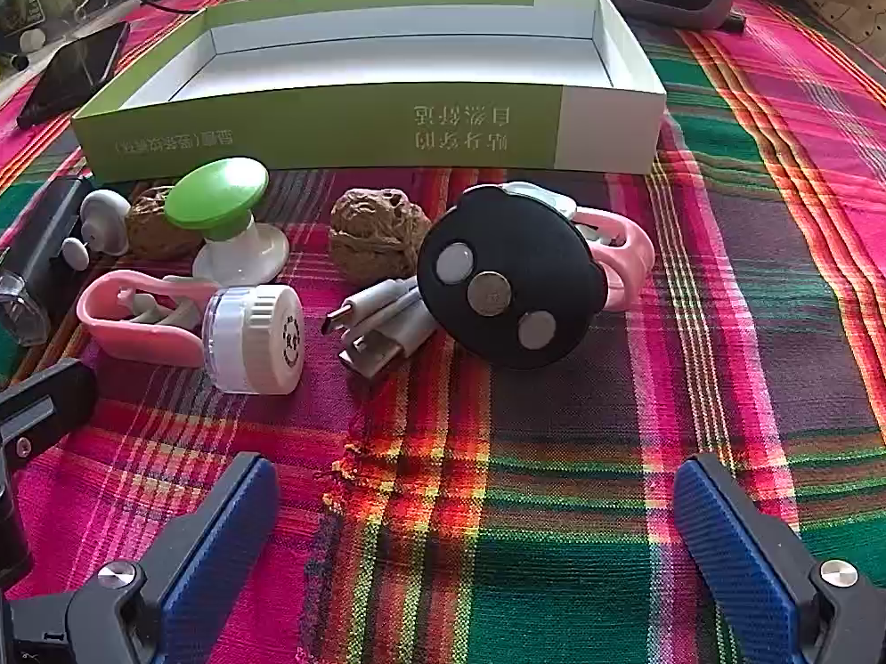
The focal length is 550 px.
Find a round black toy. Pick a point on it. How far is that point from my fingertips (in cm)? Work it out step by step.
Where the fingertips would meet: at (475, 465), depth ≈ 12.9 cm
Round black toy: at (507, 273), depth ≈ 12.8 cm
Forward = object depth − fingertip depth = 12.8 − 12.9 = -0.1 cm
Right of the fingertips ≈ 0.7 cm
Down from the fingertips ≈ -4.6 cm
Straight-line distance = √(forward² + right² + down²) = √((-0.1)² + 0.7² + (-4.6)²) = 4.7 cm
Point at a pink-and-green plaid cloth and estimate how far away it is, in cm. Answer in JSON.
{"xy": [476, 654], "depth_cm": 9.2}
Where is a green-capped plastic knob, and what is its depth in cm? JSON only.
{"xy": [215, 200], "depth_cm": 14.2}
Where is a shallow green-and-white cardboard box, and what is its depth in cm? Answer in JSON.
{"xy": [319, 93], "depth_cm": 17.5}
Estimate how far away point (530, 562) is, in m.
0.105
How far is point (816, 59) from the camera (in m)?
0.319
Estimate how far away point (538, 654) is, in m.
0.092
